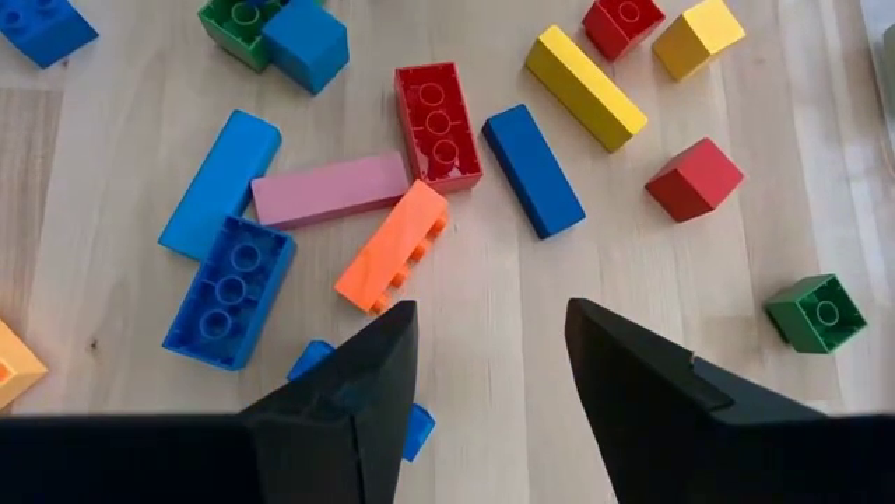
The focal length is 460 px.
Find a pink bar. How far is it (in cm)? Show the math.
Position in the image: (332, 189)
Endpoints: (255, 207), (407, 177)
Size in pixels = √((407 - 255)² + (207 - 177)²) = 155 px
Actual size ≈ 7.5 cm
Depth = focal length · actual size / size in pixels = 460 · 7.5 / 155 = 22.3 cm
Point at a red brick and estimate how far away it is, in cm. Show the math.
Position in the image: (437, 125)
Endpoints: (423, 65), (451, 192)
Size in pixels = √((451 - 423)² + (192 - 65)²) = 130 px
Actual size ≈ 6.8 cm
Depth = focal length · actual size / size in pixels = 460 · 6.8 / 130 = 24.1 cm
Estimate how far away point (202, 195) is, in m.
0.213
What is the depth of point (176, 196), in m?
0.226
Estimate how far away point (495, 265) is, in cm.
24.4
